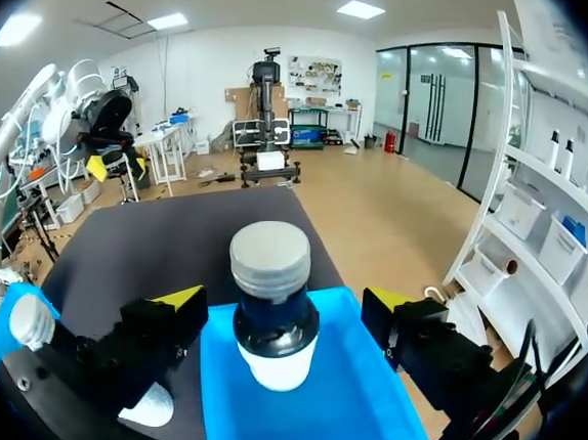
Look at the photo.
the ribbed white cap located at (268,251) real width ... 1.5 in
